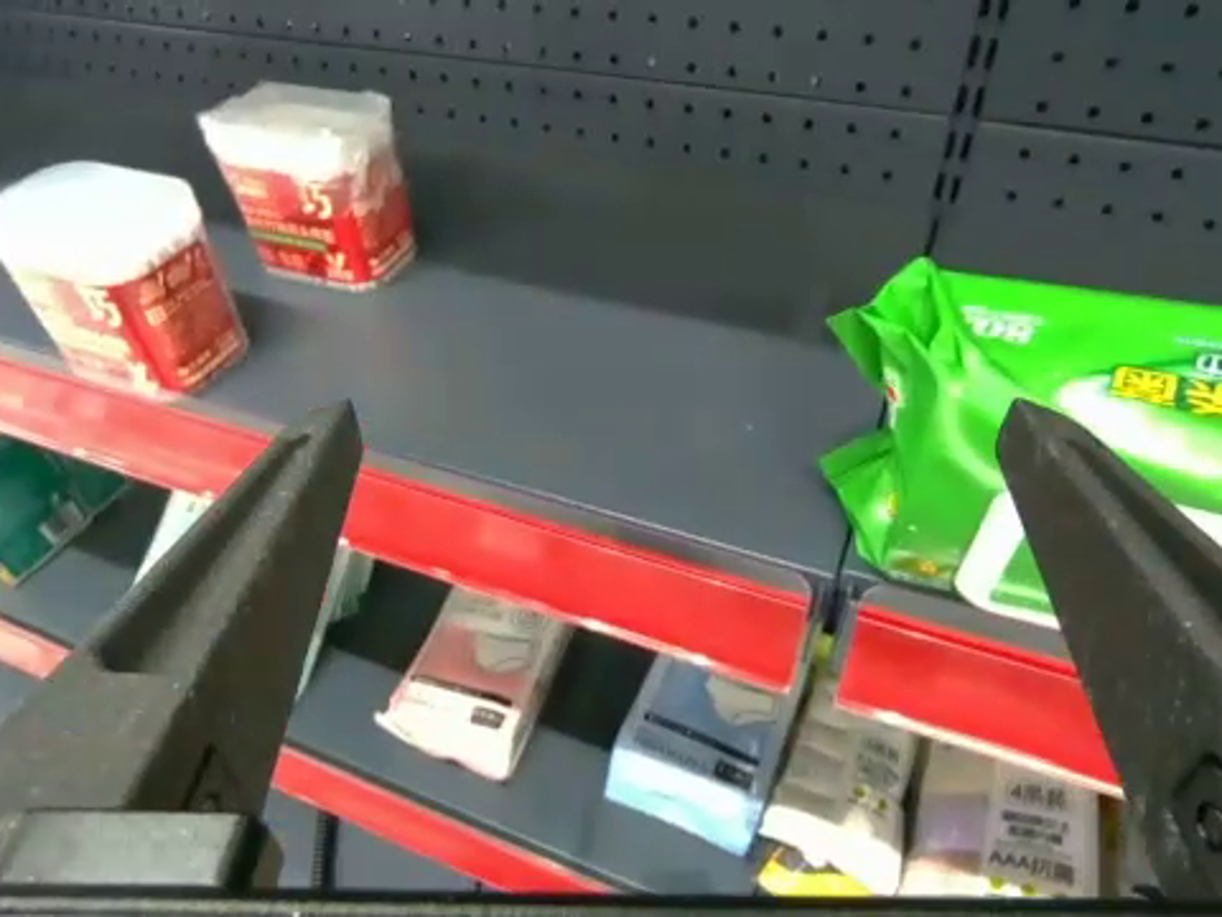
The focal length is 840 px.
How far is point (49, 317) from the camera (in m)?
0.37
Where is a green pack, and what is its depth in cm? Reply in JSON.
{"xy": [1177, 447], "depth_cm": 20.3}
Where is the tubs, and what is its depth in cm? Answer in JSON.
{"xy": [120, 268], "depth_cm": 33.7}
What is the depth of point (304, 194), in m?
0.41
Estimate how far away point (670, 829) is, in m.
0.66
